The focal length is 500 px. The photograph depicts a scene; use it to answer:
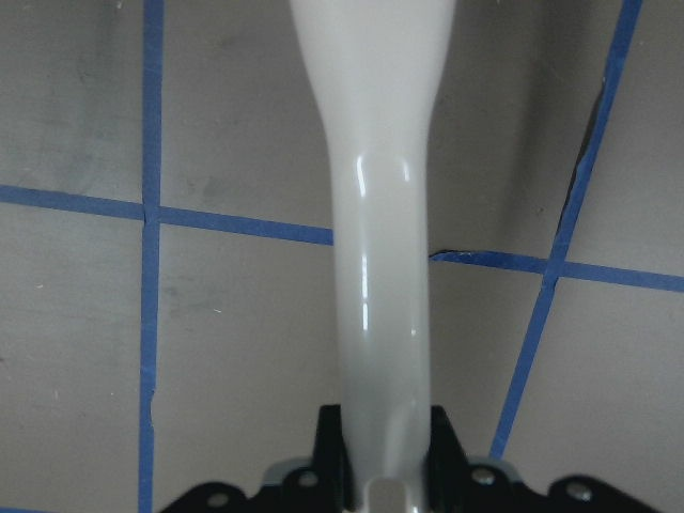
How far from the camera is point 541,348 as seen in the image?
315 millimetres

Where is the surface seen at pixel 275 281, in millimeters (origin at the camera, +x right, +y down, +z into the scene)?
(-41, 14, 297)

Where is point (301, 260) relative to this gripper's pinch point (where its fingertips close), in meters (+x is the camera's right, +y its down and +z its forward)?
(-0.037, -0.057, 0.133)

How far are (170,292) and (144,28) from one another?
145 millimetres

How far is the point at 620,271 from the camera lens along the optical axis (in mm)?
298

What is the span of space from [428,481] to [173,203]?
0.689 ft

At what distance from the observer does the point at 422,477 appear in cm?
13.1

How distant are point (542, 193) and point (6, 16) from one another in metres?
0.296

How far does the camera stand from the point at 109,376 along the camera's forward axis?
0.317 metres

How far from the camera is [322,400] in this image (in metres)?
0.326

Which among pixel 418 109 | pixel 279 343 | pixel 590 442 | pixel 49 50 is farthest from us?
pixel 590 442

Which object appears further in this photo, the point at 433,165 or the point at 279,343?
the point at 279,343

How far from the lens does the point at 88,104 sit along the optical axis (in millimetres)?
261

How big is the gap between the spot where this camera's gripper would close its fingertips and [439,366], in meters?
0.166

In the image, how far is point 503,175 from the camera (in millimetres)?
277

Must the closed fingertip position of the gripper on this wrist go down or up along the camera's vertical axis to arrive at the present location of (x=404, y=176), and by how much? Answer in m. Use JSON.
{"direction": "up", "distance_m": 0.077}

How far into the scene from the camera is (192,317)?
305mm

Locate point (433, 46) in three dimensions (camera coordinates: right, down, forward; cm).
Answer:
(2.1, -4.9, 11.4)

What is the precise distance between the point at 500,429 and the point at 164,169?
10.67 inches

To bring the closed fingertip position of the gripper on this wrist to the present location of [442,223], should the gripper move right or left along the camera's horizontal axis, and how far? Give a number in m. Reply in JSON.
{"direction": "right", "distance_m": 0.045}

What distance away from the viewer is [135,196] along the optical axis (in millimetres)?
278

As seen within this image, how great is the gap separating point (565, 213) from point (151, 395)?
0.922 ft

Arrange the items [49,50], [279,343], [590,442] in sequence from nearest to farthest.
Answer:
[49,50] < [279,343] < [590,442]

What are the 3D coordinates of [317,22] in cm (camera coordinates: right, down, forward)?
(-0.6, -5.4, 11.3)

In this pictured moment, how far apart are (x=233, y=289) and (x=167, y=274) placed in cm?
4.0

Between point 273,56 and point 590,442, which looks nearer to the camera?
point 273,56

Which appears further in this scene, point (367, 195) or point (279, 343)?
point (279, 343)
